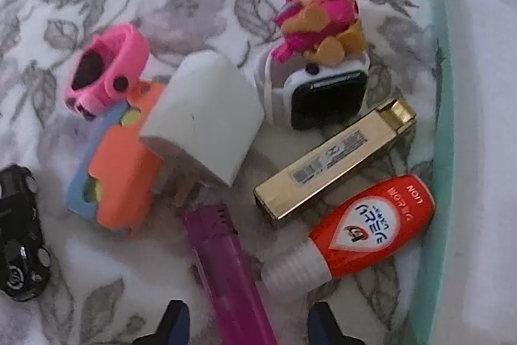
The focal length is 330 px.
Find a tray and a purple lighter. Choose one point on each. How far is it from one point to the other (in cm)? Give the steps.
Tray: at (444, 144), depth ≈ 12.5 cm
Purple lighter: at (234, 295), depth ≈ 12.7 cm
Gap across the image ≈ 11.2 cm
Depth gap = 12.7 - 12.5 = 0.2 cm
Straight-line distance = sqrt(gap across the image^2 + depth gap^2) = sqrt(11.2^2 + 0.2^2) = 11.2 cm
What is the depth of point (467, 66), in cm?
15.0
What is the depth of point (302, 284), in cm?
12.3
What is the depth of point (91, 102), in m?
0.136
